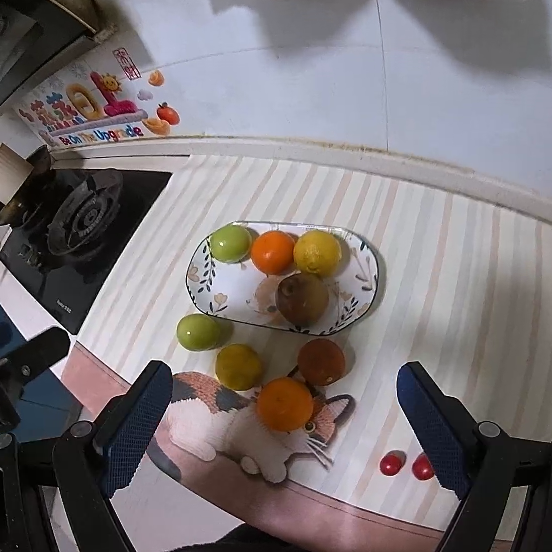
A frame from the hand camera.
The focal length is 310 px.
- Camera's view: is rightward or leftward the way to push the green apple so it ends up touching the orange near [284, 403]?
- Rightward.
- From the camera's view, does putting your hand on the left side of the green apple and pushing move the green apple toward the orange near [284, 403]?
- Yes.
